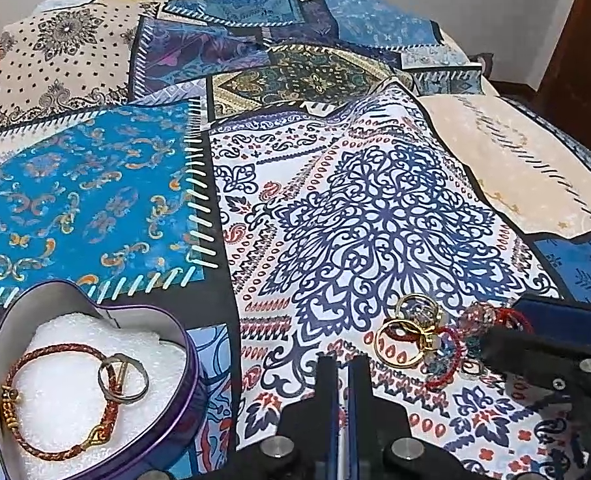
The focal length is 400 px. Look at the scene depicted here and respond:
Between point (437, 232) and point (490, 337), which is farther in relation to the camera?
point (437, 232)

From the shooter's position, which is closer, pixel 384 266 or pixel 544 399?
pixel 544 399

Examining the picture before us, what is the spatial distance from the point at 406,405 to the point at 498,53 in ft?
7.067

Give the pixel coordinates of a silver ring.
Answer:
(123, 380)

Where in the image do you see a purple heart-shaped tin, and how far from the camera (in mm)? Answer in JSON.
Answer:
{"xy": [190, 402], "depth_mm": 144}

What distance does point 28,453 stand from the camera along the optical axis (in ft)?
0.390

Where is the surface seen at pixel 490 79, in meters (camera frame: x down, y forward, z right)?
(-0.897, 1.863, 1.025)

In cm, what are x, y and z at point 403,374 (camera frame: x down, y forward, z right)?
(5.0, 13.9, 4.0)

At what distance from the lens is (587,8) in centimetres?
135.0

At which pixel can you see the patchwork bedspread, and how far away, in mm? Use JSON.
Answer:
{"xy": [366, 213], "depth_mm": 189}

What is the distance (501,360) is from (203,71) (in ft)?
1.786

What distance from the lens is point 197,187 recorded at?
9.92 inches

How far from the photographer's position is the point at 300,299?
163 millimetres

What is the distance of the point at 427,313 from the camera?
158 millimetres

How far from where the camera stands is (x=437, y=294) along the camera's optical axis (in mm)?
164

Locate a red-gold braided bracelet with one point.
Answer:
[40, 370]

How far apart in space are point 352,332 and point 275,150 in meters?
0.170

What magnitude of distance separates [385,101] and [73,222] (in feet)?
0.756

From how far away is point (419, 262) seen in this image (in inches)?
6.84

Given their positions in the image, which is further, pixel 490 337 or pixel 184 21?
pixel 184 21

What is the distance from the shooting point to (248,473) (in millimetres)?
69
